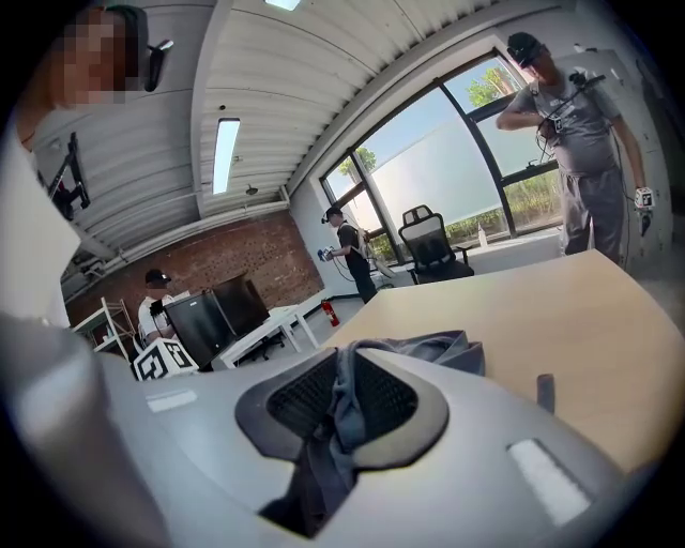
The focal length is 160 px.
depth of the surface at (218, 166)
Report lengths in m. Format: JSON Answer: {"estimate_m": 1.279}
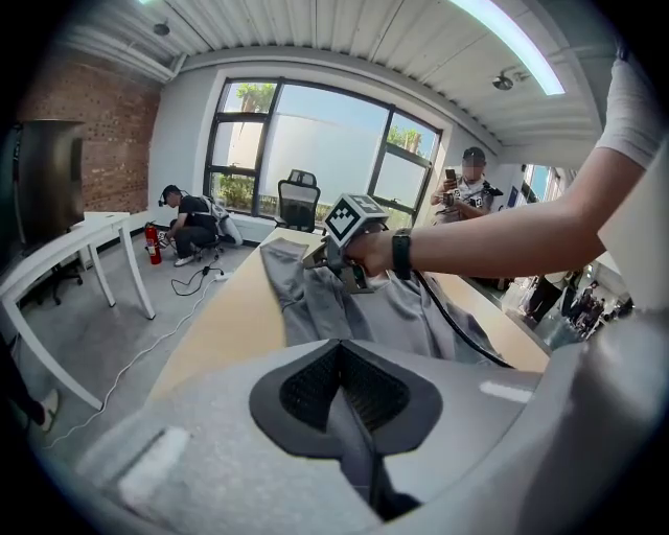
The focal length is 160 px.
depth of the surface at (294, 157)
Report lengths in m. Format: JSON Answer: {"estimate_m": 1.961}
